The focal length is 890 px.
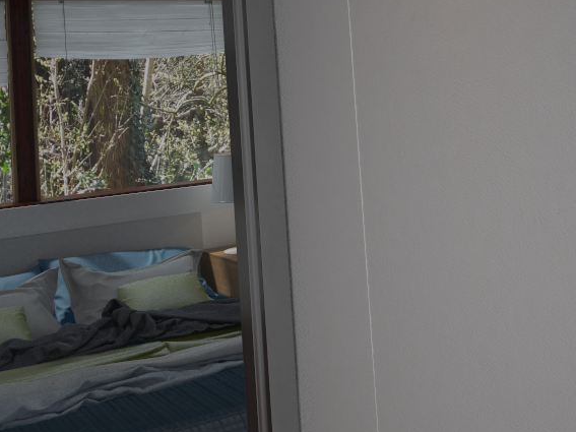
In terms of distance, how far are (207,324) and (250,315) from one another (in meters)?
2.80

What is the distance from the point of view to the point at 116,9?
17.9 feet

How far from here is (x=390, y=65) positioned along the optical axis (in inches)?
44.3

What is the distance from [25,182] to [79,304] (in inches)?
36.1

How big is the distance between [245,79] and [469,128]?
1.66 ft

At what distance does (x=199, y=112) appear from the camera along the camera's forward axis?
5778 mm

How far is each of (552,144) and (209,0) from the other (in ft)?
16.5

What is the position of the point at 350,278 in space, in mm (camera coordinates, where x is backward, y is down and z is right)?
(-1284, 85, 90)

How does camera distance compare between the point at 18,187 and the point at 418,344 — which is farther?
the point at 18,187

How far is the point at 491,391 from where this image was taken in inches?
40.7

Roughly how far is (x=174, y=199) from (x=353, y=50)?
4475mm

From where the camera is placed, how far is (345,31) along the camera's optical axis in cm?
121

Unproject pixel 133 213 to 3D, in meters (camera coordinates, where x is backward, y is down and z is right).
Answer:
(-5.50, -0.03, -0.91)

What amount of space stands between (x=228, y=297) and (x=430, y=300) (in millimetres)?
4238

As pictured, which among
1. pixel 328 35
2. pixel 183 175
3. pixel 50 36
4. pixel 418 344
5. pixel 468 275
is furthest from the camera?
pixel 183 175

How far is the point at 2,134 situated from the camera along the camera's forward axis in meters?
5.26

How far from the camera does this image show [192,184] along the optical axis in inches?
223

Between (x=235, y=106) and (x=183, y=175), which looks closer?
(x=235, y=106)

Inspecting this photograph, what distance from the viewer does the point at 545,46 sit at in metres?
0.87

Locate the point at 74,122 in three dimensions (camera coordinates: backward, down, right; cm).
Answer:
(-543, -56, -127)

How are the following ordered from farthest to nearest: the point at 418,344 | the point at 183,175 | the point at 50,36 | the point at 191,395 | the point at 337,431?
the point at 183,175, the point at 50,36, the point at 191,395, the point at 337,431, the point at 418,344

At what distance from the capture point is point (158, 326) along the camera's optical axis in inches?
165

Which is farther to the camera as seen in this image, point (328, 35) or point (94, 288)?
point (94, 288)
